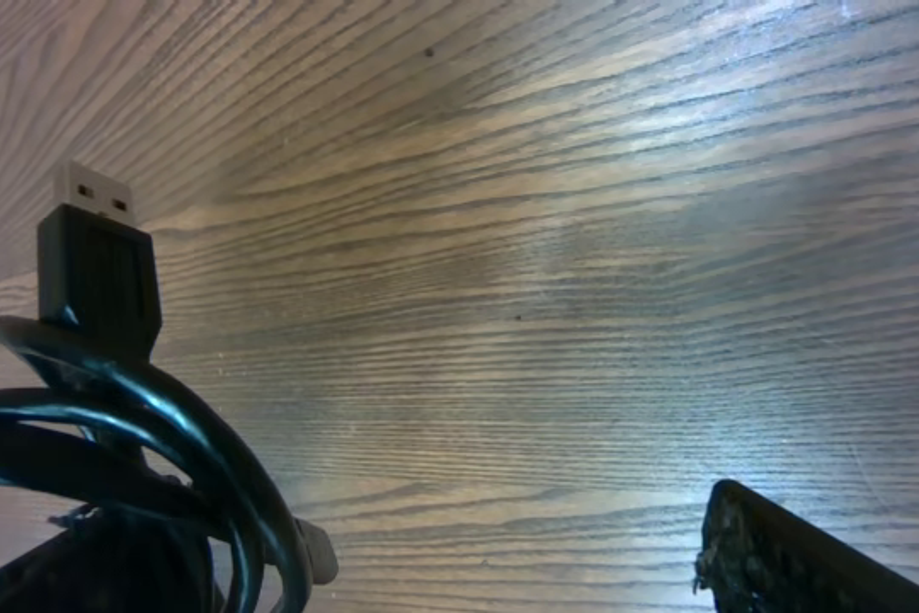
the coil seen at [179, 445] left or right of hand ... left
